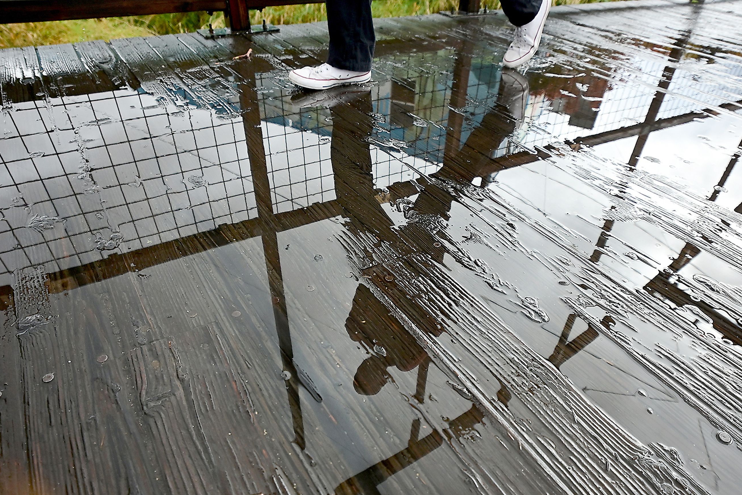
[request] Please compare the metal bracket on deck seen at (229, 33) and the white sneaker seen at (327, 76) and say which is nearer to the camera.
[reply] white sneaker
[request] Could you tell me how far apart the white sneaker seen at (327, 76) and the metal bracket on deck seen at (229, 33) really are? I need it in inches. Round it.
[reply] 28
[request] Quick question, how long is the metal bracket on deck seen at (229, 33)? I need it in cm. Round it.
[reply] 31
